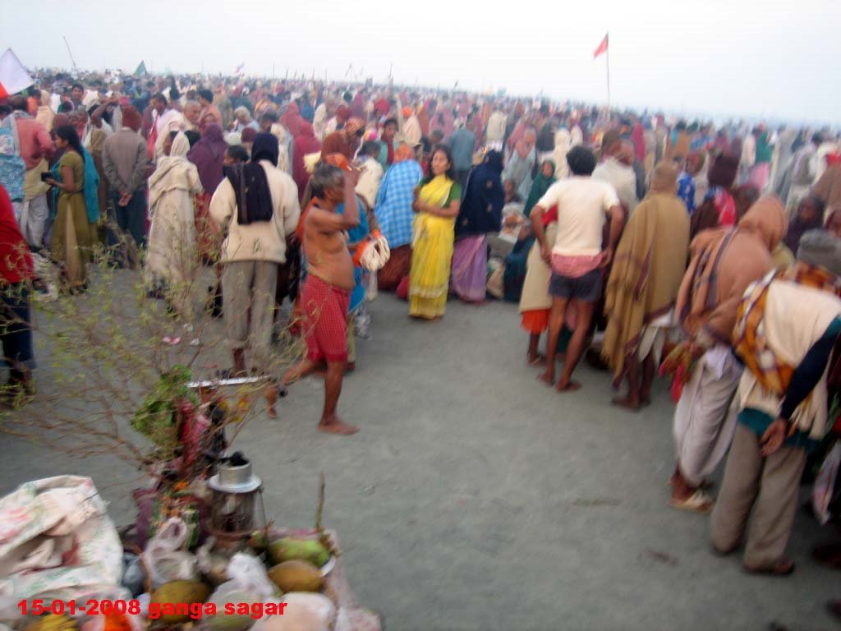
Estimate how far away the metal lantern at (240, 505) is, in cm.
243.6
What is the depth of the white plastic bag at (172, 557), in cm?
231.1
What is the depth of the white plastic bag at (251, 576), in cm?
225.0
